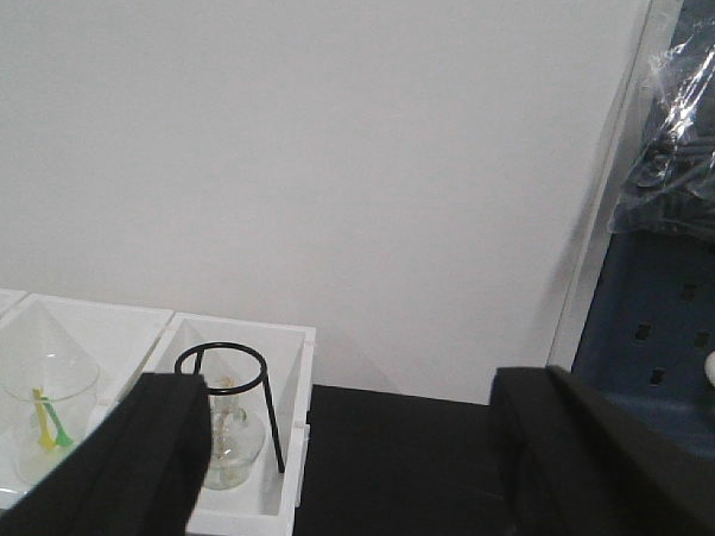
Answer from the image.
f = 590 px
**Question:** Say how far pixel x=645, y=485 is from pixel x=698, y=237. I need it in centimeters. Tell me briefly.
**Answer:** Estimated: 60.7 cm.

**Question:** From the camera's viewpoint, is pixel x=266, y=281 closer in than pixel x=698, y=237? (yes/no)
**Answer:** No

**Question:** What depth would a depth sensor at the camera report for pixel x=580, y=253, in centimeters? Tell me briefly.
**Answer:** Pixel x=580, y=253 sits about 69.0 cm away.

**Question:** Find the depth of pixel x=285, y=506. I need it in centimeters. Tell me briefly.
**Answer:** Around 46.5 cm.

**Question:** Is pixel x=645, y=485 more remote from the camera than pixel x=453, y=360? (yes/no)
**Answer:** No

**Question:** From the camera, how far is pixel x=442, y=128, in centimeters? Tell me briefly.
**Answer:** Depth: 64.2 cm.

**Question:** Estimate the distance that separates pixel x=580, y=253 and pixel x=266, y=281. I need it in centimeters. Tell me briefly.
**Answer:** 37.2 cm or so.

